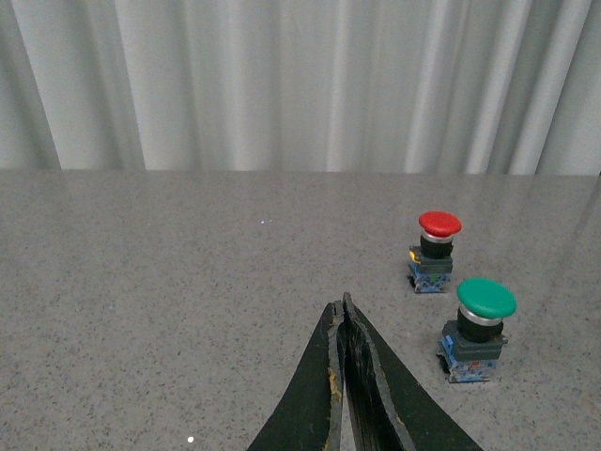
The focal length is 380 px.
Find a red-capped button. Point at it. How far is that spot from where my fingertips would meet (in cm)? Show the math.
Where the fingertips would meet: at (338, 299), depth ≈ 10.2 cm
Red-capped button: at (439, 225), depth ≈ 34.4 cm
Ahead = object depth − fingertip depth = 34.4 − 10.2 = 24.2 cm
Right of the fingertips ≈ 11.7 cm
Down from the fingertips ≈ -2.4 cm
Straight-line distance = √(ahead² + right² + down²) = √(24.2² + 11.7² + (-2.4)²) = 27.0 cm
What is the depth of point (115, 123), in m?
0.663
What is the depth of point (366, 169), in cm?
68.4
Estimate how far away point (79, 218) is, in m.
0.514
